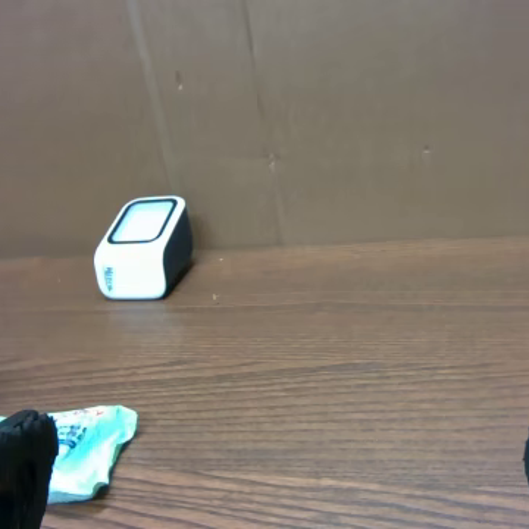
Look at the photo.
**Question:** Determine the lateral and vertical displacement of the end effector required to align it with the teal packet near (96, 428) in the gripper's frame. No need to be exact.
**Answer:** 0.15 m left, 0.18 m down.

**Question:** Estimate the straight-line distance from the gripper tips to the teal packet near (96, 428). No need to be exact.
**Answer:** 0.30 m.

